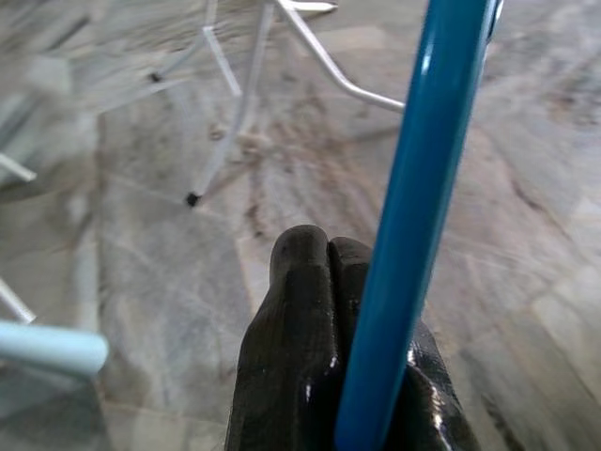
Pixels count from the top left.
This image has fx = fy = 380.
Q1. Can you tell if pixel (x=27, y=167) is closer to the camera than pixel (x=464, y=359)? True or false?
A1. false

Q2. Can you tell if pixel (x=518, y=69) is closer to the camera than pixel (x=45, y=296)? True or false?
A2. false

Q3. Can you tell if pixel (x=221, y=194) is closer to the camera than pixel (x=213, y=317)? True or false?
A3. false

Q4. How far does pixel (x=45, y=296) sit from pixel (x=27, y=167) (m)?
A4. 0.40

